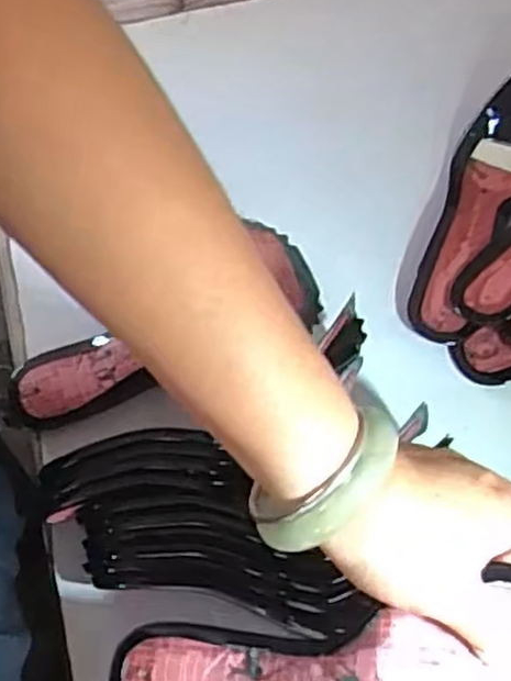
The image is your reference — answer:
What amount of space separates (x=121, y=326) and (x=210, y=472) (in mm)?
224

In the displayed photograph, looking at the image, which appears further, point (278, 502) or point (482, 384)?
point (482, 384)

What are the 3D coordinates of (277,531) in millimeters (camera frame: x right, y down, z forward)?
(8, 76, 317)

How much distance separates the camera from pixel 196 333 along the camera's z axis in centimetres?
27.9

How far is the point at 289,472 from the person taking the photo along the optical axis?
0.297 meters

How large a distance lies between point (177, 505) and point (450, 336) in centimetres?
22.8

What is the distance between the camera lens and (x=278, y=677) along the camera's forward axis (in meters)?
0.357

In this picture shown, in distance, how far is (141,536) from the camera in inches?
18.87

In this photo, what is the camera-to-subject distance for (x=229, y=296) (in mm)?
280

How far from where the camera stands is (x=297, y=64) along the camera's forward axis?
652 millimetres

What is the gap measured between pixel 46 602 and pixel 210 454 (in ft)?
0.471

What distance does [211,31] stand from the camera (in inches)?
25.59

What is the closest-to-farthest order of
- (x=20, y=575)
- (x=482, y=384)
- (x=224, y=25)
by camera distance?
(x=20, y=575)
(x=482, y=384)
(x=224, y=25)

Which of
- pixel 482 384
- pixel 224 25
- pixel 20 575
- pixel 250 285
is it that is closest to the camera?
pixel 250 285

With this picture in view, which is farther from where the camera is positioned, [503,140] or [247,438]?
[503,140]

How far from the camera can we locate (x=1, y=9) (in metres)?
0.234

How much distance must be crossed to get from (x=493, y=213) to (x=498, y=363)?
116mm

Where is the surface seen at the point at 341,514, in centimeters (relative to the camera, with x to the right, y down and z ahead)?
(3.2, 6.7, 30.5)

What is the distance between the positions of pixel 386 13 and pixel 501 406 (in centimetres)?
33.3

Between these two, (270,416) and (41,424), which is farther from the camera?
(41,424)

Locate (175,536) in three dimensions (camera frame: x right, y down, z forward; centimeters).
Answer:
(-4.9, 12.1, 48.0)

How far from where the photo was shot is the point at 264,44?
0.655 meters

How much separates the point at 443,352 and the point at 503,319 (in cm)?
4.6
